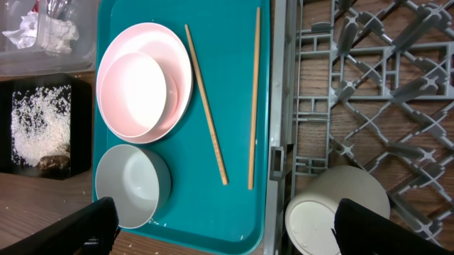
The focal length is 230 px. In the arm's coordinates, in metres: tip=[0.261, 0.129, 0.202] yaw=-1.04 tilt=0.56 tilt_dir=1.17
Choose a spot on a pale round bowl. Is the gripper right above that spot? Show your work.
Pale round bowl: pixel (133, 176)
Going straight down, the gripper lands at: (270, 168)
Gap right in the image ≈ -0.242 m
Gap up in the image ≈ -0.045 m
Image right, in the arm's axes = (cos(yaw), sin(yaw)) = (cos(-1.04), sin(-1.04)) = (0.506, -0.862)
Image up, in the arm's axes = (-sin(yaw), cos(yaw)) = (0.862, 0.506)
Move = gap right · image right + gap up · image up = -0.242 · (0.506, -0.862) + (-0.045) · (0.862, 0.506) = (-0.161, 0.186) m
Goal = tip + move = (0.261, 0.129) + (-0.161, 0.186) = (0.100, 0.315) m
Distance to move = √((-0.161)² + 0.186²) = 0.246 m
Lined up (within 0.02 m)? 0.246 ≥ 0.02, so no
